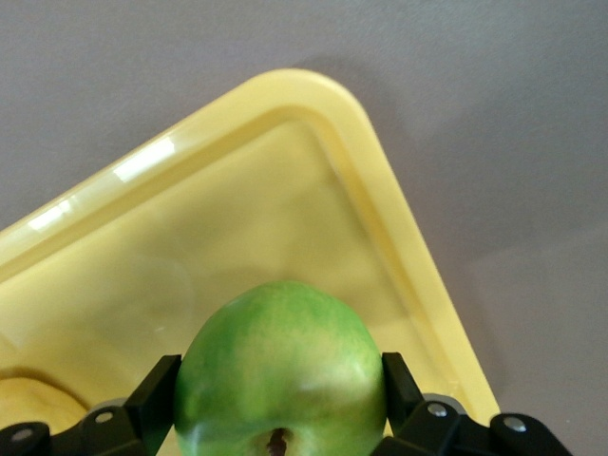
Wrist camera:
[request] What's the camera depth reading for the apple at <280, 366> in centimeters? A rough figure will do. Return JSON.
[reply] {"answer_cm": 12}
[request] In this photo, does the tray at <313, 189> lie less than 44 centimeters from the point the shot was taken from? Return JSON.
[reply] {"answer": true}
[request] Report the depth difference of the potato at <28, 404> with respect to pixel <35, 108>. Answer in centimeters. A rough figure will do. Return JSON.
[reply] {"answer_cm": 6}
